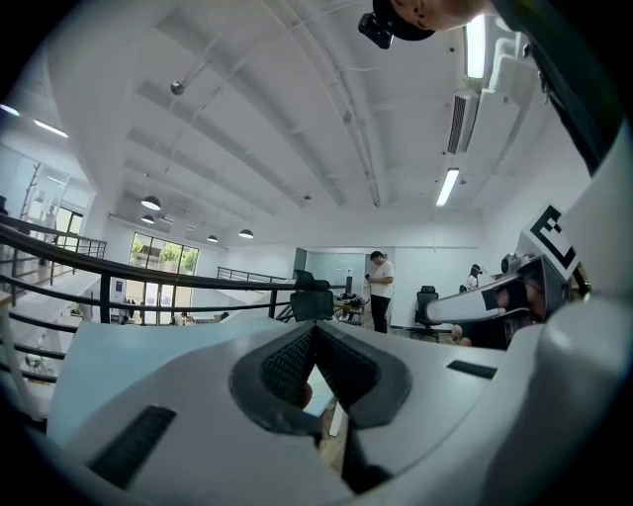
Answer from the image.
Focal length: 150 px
Input: Range to the spot at pixel (182, 219) in feet? Format: JSON
Output: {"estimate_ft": 16.2}
Input: Can you tell me which is farther away, the spot at pixel (247, 176) or the spot at pixel (283, 207)? Format: JSON
Output: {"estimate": "spot at pixel (283, 207)"}
Input: If I'm looking through this camera, how far away is the spot at pixel (309, 134) in feet? Format: JSON
Output: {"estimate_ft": 8.1}
Input: Distance, the spot at pixel (182, 219) to the spot at pixel (309, 134) in feet? Format: JSON
Output: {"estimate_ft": 19.6}
Input: farther from camera: the spot at pixel (266, 184) or the spot at pixel (293, 295)? Format: JSON
Output: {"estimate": "spot at pixel (266, 184)"}
Input: the camera and the spot at pixel (198, 232) more than 14 ft apart? Format: JSON
Output: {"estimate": true}
